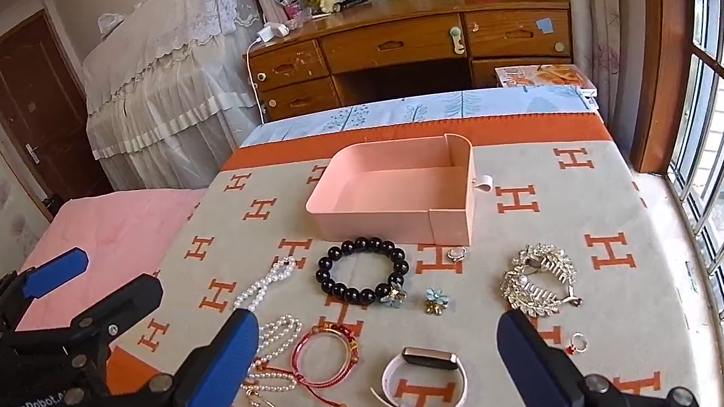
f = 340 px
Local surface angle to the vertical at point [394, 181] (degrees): 89
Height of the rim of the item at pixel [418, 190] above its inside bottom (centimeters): 4.5
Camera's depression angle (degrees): 39
